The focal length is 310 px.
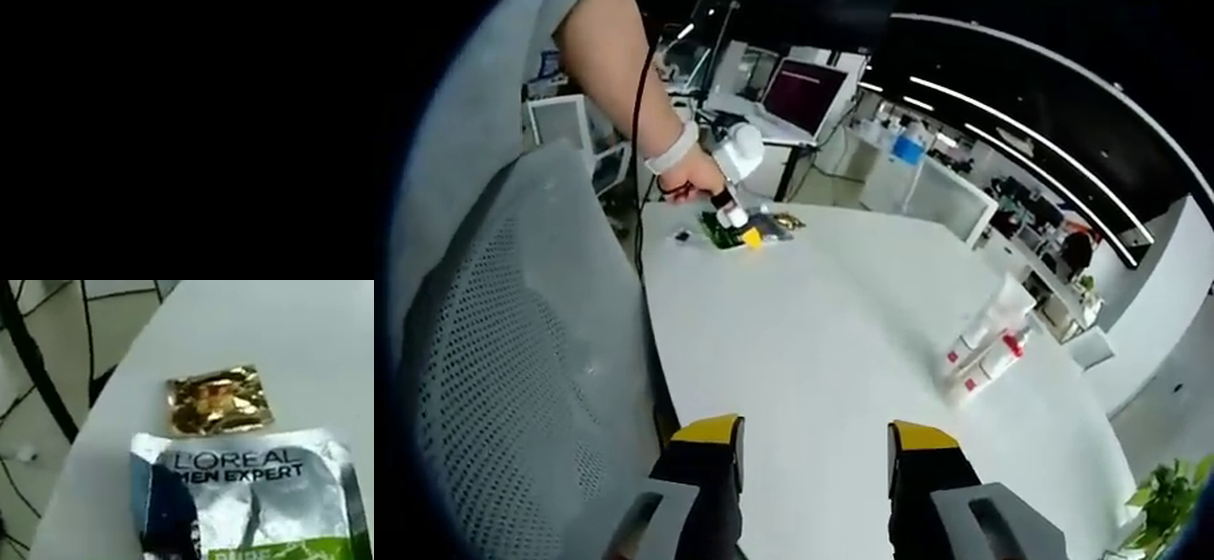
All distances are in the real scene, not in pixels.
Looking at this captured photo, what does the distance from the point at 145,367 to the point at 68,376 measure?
1.66m

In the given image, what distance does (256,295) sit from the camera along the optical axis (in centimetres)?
30.8

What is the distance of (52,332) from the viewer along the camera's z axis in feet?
7.56

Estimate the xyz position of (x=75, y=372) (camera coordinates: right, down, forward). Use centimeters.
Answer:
(-68.2, -28.2, 174.1)

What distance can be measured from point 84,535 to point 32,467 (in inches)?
51.77

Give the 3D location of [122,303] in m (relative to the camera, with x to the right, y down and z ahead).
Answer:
(-0.574, -0.951, 2.387)

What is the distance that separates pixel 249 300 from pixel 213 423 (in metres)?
0.18

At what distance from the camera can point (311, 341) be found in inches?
8.95

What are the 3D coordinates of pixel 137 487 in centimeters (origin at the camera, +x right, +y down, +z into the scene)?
(-2.7, 3.5, 15.7)

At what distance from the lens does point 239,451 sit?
0.524ft

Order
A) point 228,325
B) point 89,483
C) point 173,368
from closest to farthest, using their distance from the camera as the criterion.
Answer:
point 89,483
point 173,368
point 228,325

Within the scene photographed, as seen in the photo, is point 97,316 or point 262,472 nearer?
point 262,472

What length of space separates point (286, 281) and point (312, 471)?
281 mm

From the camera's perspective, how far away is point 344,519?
11.9cm

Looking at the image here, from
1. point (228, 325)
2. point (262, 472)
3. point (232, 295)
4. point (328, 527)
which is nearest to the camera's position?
point (328, 527)

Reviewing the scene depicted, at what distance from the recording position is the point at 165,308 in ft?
1.05

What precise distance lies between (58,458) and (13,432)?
449mm

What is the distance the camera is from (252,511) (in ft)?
0.43

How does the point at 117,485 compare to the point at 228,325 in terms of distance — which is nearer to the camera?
the point at 117,485

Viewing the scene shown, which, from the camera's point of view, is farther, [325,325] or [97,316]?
[97,316]

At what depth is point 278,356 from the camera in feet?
0.72

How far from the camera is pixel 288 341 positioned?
23.1cm

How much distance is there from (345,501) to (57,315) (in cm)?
299.4
